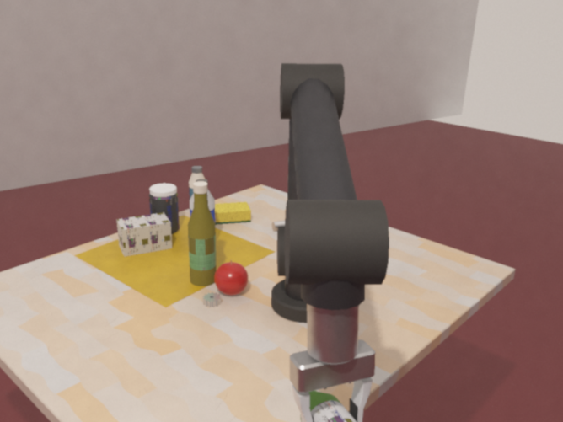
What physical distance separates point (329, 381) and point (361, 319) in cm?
44.7

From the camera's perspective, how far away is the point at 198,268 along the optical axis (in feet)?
3.97

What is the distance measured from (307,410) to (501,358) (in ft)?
5.47

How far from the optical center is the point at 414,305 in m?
1.18

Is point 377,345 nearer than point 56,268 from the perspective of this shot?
Yes

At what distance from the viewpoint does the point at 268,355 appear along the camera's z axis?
39.71 inches

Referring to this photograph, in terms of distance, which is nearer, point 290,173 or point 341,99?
point 341,99

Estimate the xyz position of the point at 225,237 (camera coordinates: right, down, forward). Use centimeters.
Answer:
(-14.9, 6.9, 146.9)

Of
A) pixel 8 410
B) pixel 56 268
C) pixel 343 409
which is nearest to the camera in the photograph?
pixel 343 409

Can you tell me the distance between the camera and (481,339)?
223.7 cm

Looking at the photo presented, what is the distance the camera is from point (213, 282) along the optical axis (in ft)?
4.06

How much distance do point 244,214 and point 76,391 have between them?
75.0 cm

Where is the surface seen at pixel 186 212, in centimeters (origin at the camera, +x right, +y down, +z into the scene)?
(-27.8, 0.5, 162.0)

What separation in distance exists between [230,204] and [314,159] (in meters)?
0.86

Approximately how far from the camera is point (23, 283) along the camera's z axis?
1.22 m

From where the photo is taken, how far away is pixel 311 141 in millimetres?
799

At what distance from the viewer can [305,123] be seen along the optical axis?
0.85 m
